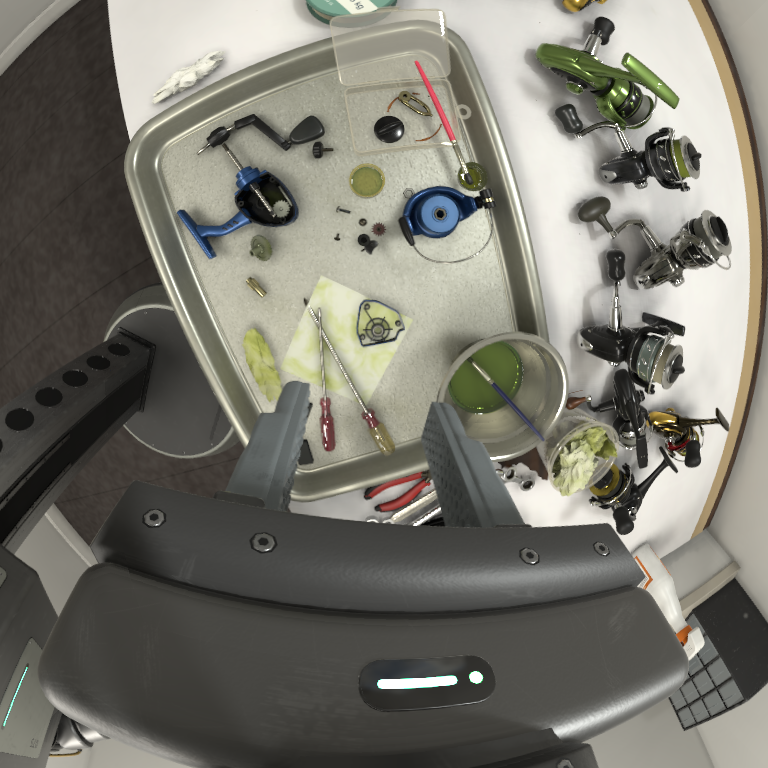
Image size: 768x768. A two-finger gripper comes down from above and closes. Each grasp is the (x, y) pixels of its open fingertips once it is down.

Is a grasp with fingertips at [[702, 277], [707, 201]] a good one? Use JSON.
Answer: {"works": true}

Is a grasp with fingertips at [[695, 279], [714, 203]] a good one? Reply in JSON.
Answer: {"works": true}

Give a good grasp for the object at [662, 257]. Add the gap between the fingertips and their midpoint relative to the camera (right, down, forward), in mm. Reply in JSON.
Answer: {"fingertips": [[689, 275], [692, 197]], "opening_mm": 76, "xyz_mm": [288, -138, 222]}

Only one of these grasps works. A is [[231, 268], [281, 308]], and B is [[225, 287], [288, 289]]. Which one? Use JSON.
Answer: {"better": "A", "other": "slips"}

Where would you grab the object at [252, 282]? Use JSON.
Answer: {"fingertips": [[247, 299], [267, 273]]}

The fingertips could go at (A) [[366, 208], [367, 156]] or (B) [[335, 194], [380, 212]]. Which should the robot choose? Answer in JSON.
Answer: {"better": "A", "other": "slips"}

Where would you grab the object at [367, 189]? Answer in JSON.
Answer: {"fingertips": [[336, 178], [395, 186]]}

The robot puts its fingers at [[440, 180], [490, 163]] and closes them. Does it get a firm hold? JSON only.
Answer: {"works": false, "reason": "blocked"}

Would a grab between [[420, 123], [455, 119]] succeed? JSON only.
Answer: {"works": true}

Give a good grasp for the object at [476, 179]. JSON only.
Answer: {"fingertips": [[425, 129], [454, 122]]}

